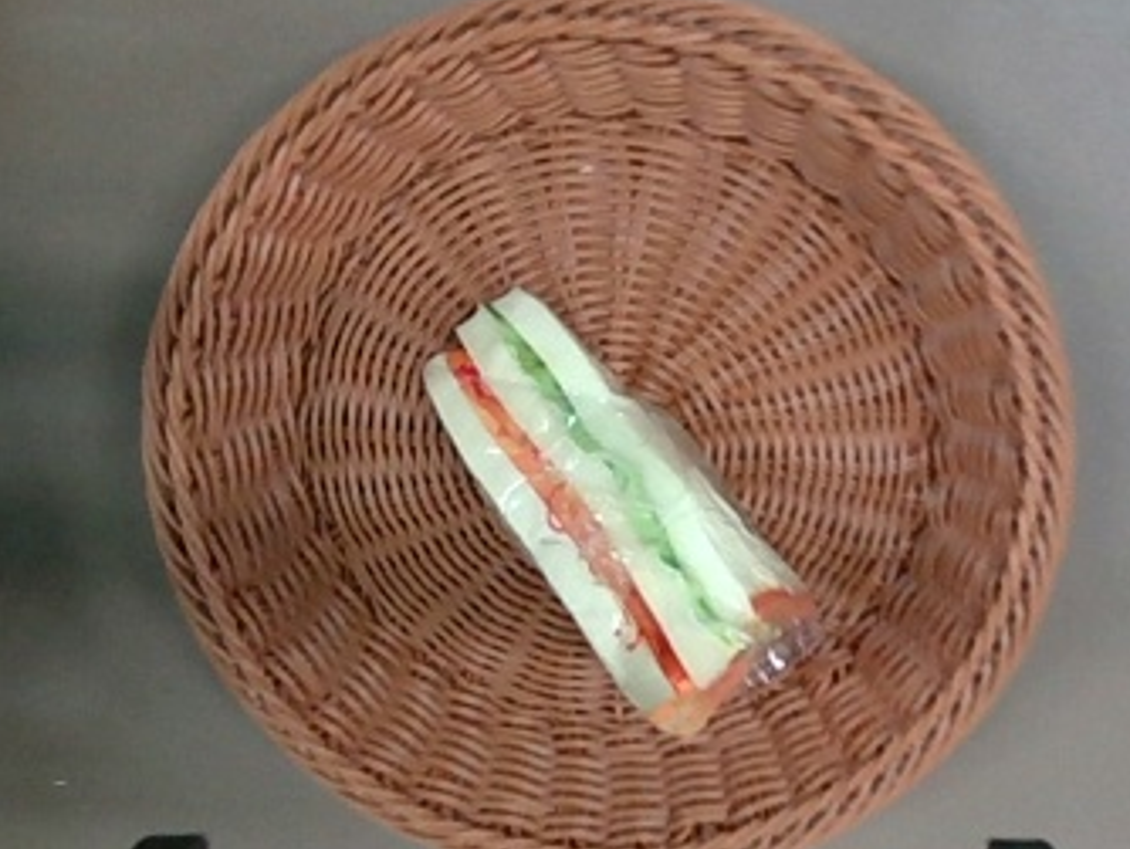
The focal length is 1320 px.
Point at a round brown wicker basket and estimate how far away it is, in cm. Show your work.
Position in the image: (292, 620)
Opposite edges: (175, 580), (1045, 290)
Size in the image = √((1045 − 175)² + (580 − 290)²) = 917 px
True size ≈ 29.2 cm
Distance = focal length × true size / size in the image = 1320 × 29.2 / 917 = 42.0 cm
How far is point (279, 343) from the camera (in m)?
0.438
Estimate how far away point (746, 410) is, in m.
0.445
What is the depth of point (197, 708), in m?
0.500
